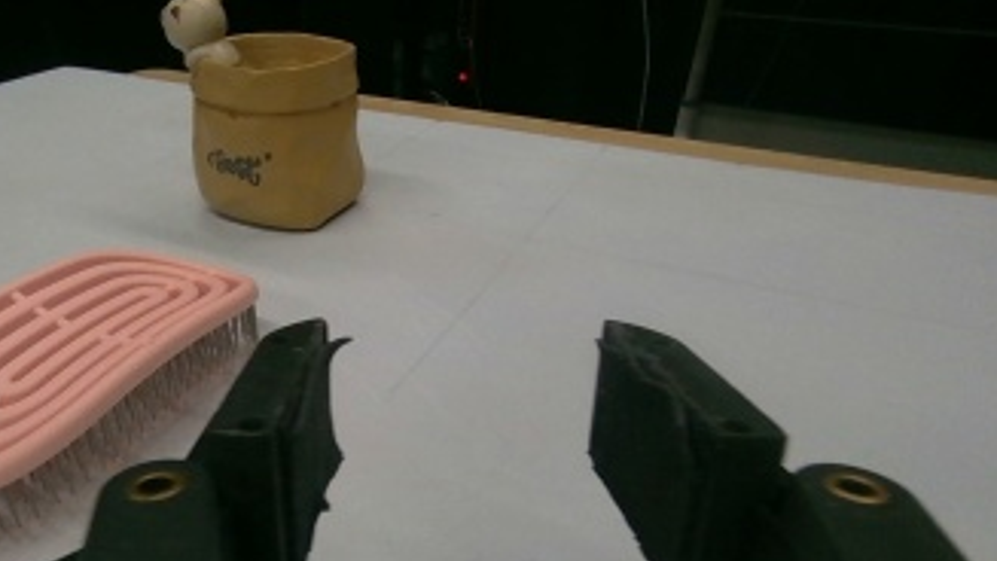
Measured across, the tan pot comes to 0.08 m.
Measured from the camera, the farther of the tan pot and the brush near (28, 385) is the tan pot.
